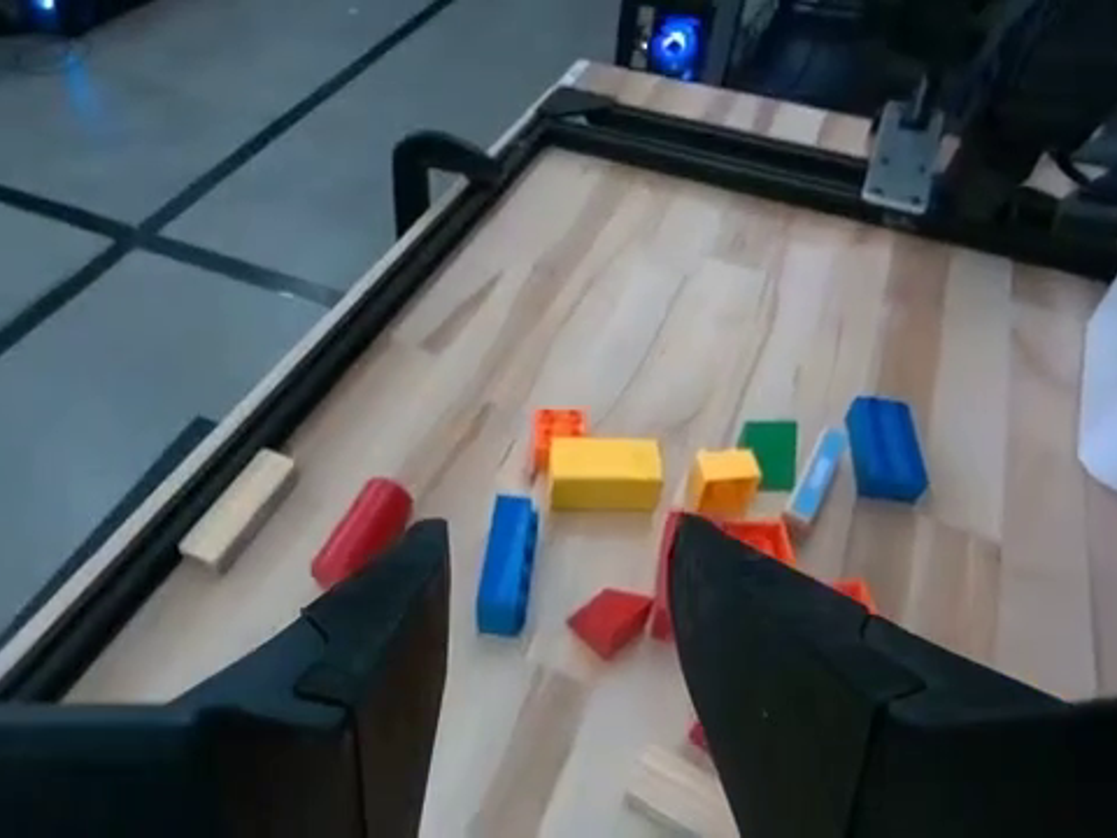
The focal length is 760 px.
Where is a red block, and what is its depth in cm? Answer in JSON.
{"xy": [606, 625], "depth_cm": 37.0}
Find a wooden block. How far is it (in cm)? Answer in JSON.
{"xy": [224, 531], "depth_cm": 40.4}
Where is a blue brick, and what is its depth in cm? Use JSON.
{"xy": [880, 417], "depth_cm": 45.4}
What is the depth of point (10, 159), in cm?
244.3
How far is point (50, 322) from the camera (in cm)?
189.7
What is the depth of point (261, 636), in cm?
38.1
